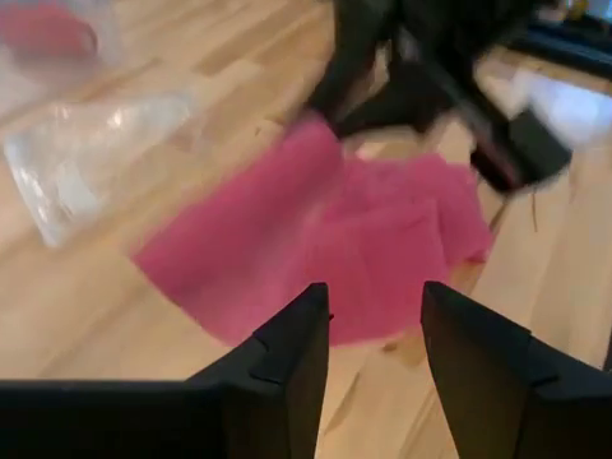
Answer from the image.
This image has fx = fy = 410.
estimated depth of pixel (534, 182): 18.1 centimeters
viewer distance to pixel (28, 235): 33.3 centimeters
pixel (329, 386) depth value: 26.0 centimeters
depth of pixel (325, 351): 9.3 centimeters
pixel (407, 435) depth value: 24.2 centimeters
more distant: pixel (134, 278) or pixel (59, 175): pixel (59, 175)
pixel (329, 386) / pixel (534, 182) distance: 17.0 centimeters
